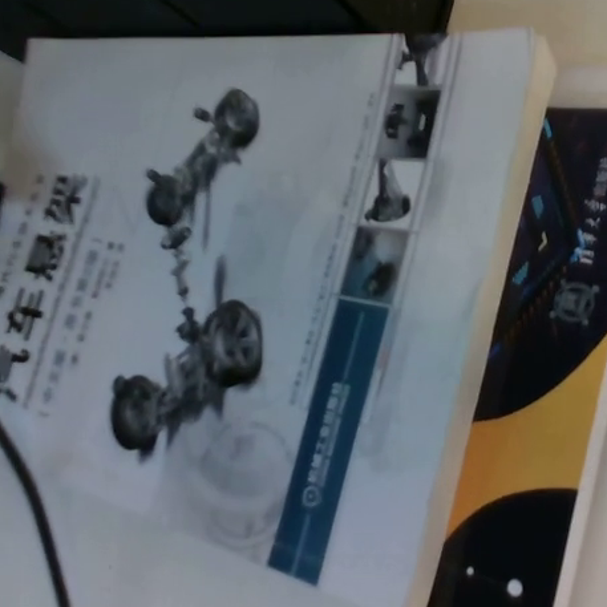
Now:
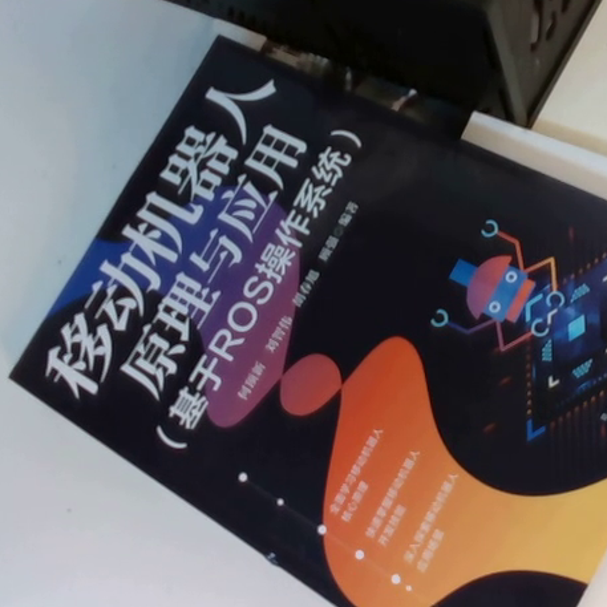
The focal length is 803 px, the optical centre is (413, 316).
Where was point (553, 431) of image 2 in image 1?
[507, 345]
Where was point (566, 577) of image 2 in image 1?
[550, 488]
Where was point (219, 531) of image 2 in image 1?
hidden
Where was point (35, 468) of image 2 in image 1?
[82, 534]
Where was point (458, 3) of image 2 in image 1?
out of view
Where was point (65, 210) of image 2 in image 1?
hidden
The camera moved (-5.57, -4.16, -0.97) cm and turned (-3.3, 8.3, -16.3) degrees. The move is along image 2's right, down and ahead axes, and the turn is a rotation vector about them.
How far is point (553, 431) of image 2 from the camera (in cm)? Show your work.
Same point in image 1: (507, 345)
Lens distortion: small
Without the rotation = (507, 345) rotated by (3.3, -8.3, 16.3) degrees = (386, 308)
Parallax in x = 386 − 553 = -167 px
Pixels from centre = 386 − 413 = -27 px
Depth = (focal length × move right − pixels from centre × move ahead) ÷ parallax = (803 × (-5.57) − (-27) × (-0.97)) ÷ (-167) = (-4472.71 − 26.19) ÷ (-167) = -4498.9 ÷ (-167) = 26.9 cm
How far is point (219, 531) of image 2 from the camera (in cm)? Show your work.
Same point in image 1: hidden, so can't triangulate
Estimated depth ≈ 32.9 cm
